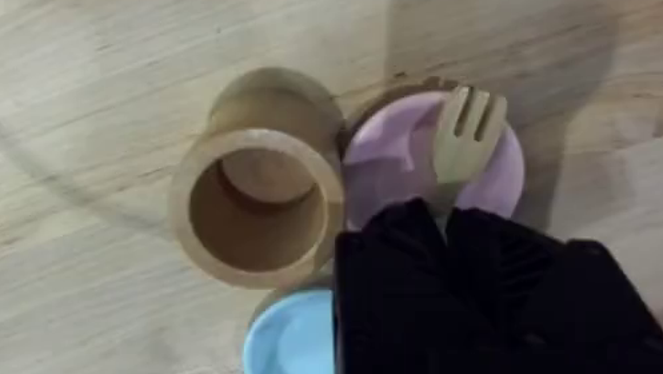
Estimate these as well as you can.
Operator: Point to the brown container.
Robot: (258, 205)
Operator: How far does the surface at (288, 92) lie from the point of view of this shot in mm?
Robot: 197 millimetres
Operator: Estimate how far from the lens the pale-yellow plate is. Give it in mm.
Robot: can't see any pale-yellow plate
Operator: Need depth of the surface at (263, 22) from the camera. Give it in mm.
Robot: 189 millimetres
Operator: Measure the surface at (128, 126) to the pink plate at (384, 156), straight line. Give it in mm.
Robot: 107 millimetres
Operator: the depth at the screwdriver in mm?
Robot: not in frame
